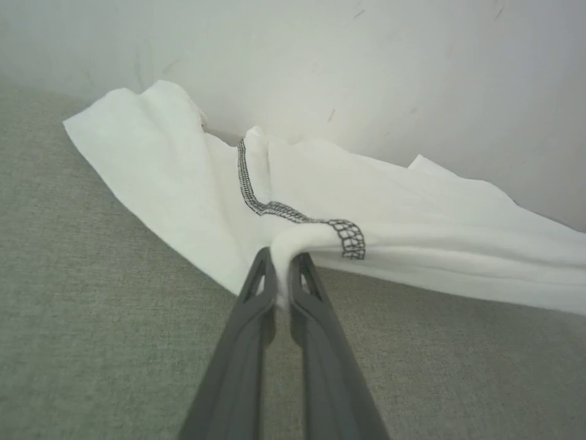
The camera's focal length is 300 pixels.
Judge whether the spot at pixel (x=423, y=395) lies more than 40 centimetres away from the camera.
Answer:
Nope
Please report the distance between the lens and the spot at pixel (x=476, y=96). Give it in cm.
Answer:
45.2 centimetres
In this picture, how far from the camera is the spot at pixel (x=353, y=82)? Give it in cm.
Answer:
41.7 centimetres
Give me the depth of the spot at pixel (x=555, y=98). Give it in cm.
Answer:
46.6 centimetres
